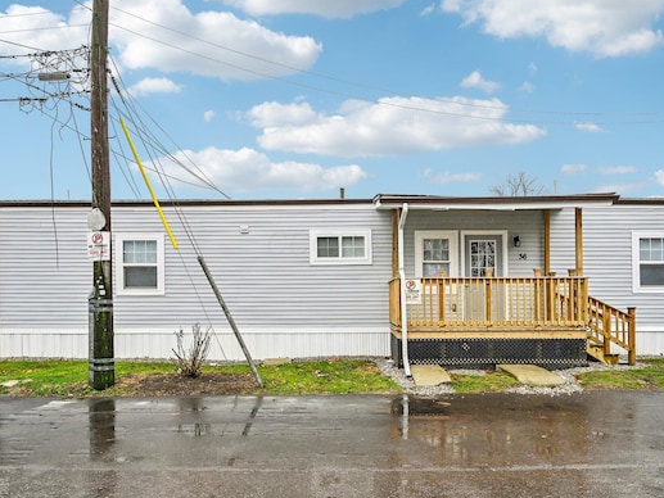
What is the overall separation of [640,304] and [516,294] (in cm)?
396

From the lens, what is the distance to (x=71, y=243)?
13781mm

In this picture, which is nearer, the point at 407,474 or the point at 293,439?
the point at 407,474

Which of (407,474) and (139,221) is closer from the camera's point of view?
(407,474)

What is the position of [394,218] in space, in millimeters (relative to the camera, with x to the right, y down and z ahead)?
(1338, -640, 13017)

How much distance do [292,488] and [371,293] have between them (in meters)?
8.41

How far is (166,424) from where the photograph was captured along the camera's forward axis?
7691mm

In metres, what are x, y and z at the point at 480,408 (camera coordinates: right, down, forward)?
(2.03, 2.17, 8.34)

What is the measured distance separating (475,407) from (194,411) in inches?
151

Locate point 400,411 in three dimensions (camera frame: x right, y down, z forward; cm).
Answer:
(91, 218, 825)

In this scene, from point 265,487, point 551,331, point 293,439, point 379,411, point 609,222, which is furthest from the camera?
point 609,222

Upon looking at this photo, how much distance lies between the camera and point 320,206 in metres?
13.5

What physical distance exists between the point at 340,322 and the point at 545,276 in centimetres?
442

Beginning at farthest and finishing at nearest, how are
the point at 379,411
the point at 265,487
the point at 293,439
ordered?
the point at 379,411
the point at 293,439
the point at 265,487

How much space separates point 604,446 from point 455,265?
23.9 feet

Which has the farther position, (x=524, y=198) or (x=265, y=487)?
(x=524, y=198)

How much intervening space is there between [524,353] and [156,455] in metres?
7.40

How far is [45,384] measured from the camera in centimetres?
1037

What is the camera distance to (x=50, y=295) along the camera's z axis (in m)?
13.8

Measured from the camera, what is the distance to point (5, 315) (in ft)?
45.3

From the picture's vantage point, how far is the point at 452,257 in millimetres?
13531

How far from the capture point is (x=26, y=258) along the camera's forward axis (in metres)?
13.8

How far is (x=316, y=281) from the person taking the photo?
44.5 ft
